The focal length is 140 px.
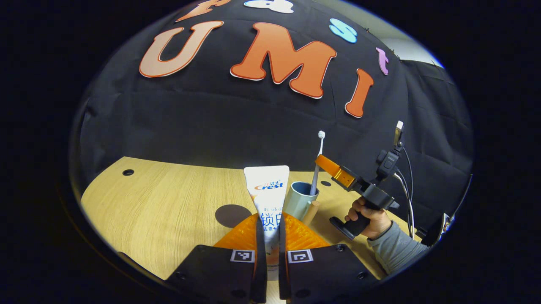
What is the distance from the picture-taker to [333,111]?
54.6cm

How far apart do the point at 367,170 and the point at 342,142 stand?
0.422 m

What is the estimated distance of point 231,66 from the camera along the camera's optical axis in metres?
0.337

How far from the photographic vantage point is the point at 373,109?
1.966 ft

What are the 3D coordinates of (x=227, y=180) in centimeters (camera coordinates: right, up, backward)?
(-17.4, -11.3, -52.3)

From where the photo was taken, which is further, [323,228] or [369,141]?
[369,141]

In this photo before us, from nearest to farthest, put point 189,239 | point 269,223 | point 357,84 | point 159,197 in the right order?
1. point 269,223
2. point 189,239
3. point 159,197
4. point 357,84

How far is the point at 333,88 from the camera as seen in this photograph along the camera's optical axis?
1.569 ft

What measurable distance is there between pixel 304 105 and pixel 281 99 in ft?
0.334

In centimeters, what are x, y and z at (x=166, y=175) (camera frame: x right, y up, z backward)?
(-41.0, -8.8, -41.9)

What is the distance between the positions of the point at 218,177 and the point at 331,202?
0.494 metres

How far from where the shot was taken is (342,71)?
44.0cm

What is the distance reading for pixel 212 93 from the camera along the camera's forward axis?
372 mm

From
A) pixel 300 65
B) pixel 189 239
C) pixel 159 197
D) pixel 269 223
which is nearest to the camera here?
pixel 269 223

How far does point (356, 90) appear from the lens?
50.9cm

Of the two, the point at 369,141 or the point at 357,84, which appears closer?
the point at 357,84

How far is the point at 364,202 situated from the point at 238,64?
53.9 cm

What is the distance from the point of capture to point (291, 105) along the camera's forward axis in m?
0.483

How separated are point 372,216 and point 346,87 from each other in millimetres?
616

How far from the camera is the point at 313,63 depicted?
39.4 cm

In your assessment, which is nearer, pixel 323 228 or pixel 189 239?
pixel 189 239

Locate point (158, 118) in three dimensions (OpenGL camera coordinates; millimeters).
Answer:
(-401, 152, -347)

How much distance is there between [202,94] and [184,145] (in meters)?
0.225
